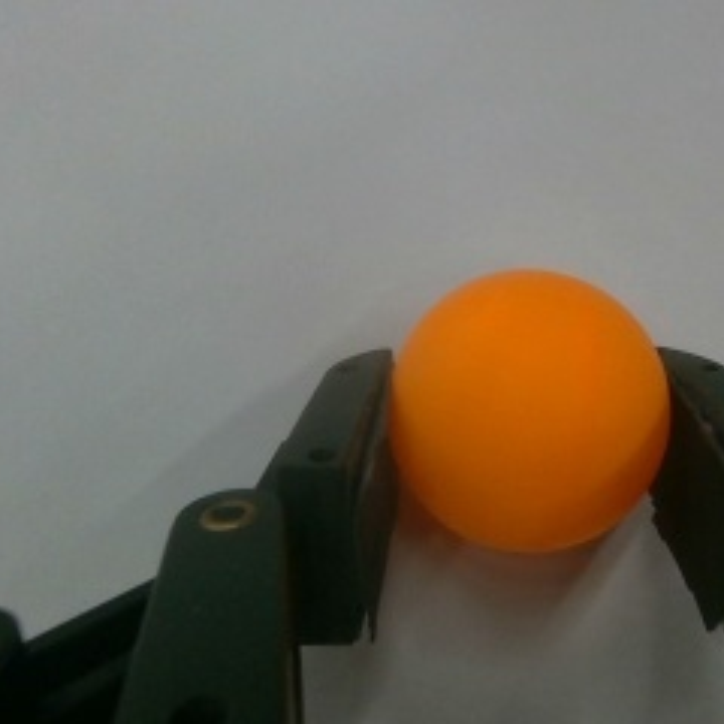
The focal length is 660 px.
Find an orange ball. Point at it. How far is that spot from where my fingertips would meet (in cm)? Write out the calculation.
Where the fingertips would meet: at (514, 405), depth: about 11.4 cm
Orange ball: at (532, 402), depth: about 6.8 cm
Ahead = object depth - fingertip depth = 6.8 - 11.4 = -4.6 cm
Right of the fingertips: about -0.2 cm
Down from the fingertips: about -0.3 cm
Total distance = sqrt(ahead^2 + right^2 + down^2) = sqrt((-4.6)^2 + (-0.2)^2 + (-0.3)^2) = 4.6 cm
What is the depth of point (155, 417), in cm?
10.9
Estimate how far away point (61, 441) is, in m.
0.105
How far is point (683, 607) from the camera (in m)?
0.104
